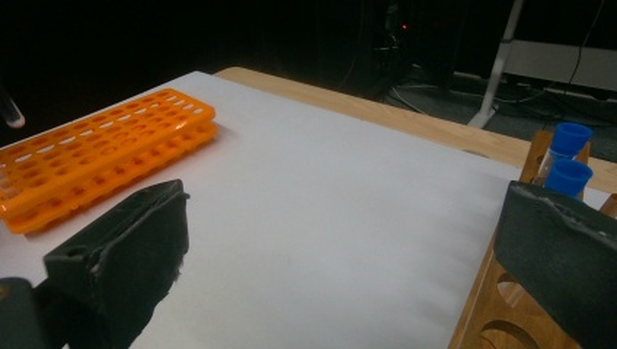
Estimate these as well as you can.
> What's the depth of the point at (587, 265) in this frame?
approximately 6.1 centimeters
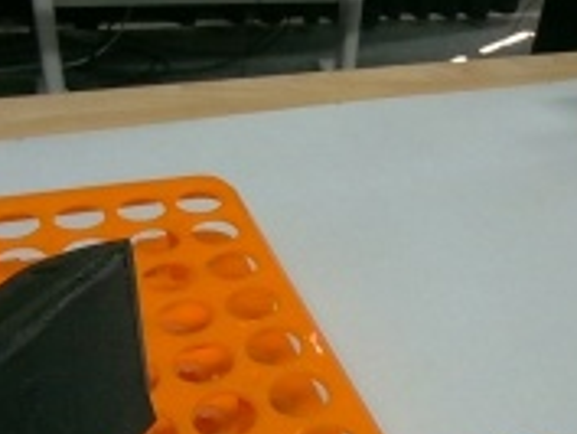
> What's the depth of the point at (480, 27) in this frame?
approximately 264.3 centimeters
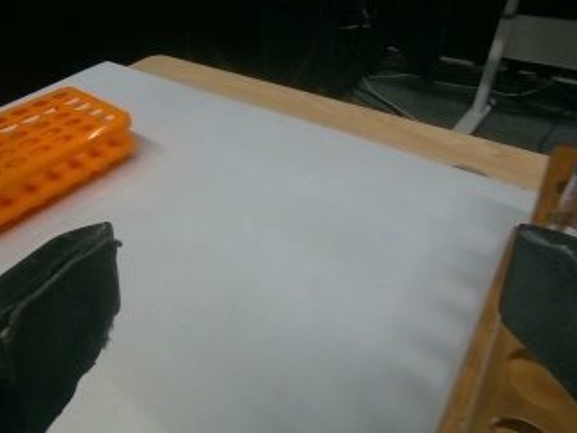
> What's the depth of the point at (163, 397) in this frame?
approximately 22.2 centimeters
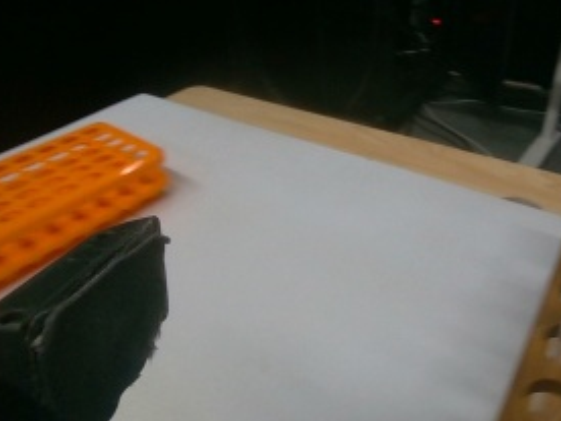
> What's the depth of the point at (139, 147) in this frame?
approximately 43.7 centimeters
